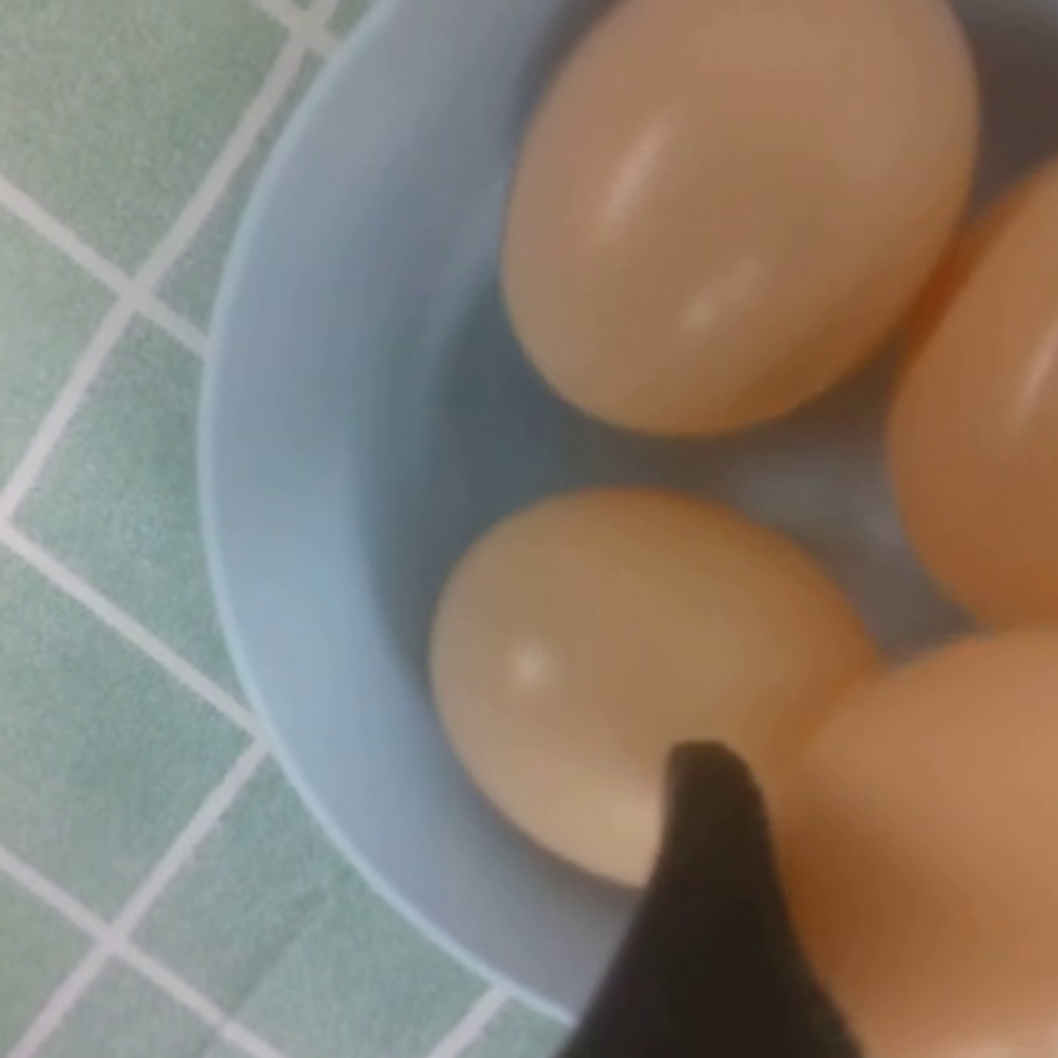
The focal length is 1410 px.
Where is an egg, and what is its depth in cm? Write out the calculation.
Pixel: (742, 177)
Endpoints: (507, 216), (958, 216)
Size in the image = 958 − 507 = 451 px
True size ≈ 4.4 cm
Depth = focal length × true size ÷ size in the image = 1410 × 4.4 ÷ 451 = 13.8 cm
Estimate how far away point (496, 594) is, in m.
0.15
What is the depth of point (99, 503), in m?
0.20
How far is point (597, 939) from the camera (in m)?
0.15
